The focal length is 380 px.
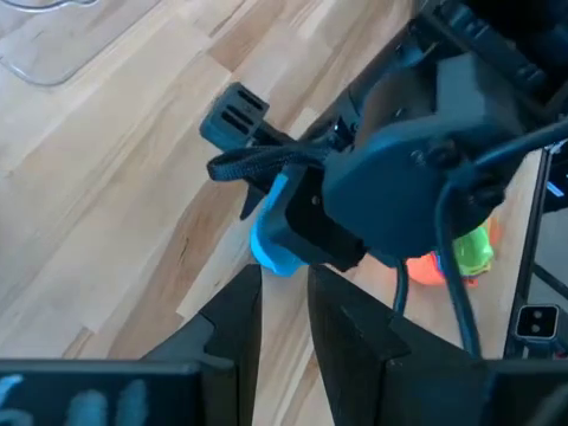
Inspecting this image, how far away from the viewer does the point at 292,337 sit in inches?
14.38

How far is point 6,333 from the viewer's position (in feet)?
0.875

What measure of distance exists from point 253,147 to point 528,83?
142 mm

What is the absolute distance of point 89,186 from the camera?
0.324 m

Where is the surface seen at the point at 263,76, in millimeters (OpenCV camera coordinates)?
(-25, -159, 446)

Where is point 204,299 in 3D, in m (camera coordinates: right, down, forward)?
(-0.072, 0.078, 0.339)

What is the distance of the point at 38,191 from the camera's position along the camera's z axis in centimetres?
30.4

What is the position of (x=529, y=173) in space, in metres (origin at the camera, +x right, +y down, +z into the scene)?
(0.375, -0.061, 0.615)

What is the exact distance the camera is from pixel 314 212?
22.2 cm

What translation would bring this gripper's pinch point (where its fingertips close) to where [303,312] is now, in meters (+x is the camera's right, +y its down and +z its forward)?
(0.017, 0.078, 0.268)

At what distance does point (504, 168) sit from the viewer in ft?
0.470

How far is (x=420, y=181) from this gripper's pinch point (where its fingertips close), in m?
0.072

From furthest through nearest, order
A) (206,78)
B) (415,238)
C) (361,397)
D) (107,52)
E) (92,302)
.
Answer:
(206,78) > (107,52) > (92,302) > (415,238) > (361,397)

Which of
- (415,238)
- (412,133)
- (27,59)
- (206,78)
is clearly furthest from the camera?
(206,78)

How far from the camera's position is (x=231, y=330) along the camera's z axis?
2.60 inches

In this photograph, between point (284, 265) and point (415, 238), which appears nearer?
point (415, 238)

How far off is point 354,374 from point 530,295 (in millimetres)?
556

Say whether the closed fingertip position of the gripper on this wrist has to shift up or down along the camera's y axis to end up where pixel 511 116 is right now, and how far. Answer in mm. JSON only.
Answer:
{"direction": "up", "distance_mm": 54}

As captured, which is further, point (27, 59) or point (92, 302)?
point (27, 59)

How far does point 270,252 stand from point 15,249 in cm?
20.8

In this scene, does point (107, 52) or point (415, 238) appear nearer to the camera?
point (415, 238)

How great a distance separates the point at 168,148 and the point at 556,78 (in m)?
0.300

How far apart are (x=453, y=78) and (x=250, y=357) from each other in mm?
137

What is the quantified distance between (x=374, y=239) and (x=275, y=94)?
0.315 m

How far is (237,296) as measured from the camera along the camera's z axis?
3.21 inches

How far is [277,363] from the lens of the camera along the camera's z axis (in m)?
0.351

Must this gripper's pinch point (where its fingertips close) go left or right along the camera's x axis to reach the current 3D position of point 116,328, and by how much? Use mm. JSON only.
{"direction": "left", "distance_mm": 138}
